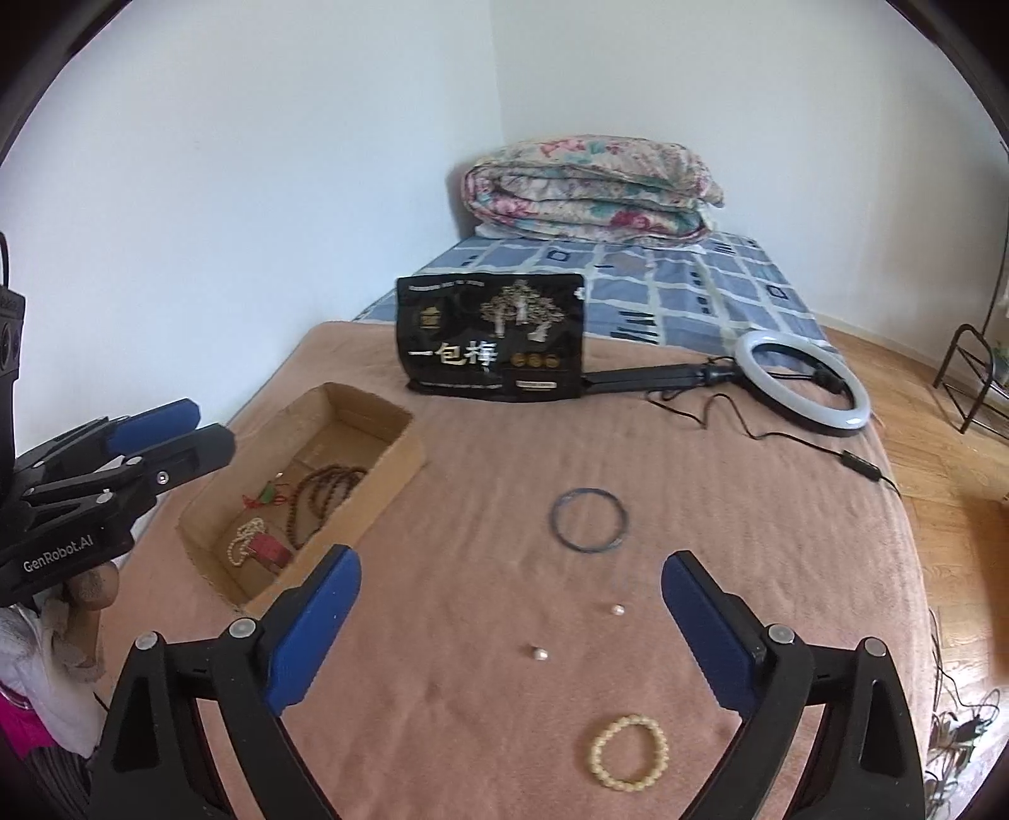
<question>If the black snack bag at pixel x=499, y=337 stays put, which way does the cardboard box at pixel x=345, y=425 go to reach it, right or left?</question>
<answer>right</answer>
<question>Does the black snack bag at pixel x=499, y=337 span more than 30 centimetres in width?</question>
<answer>no</answer>
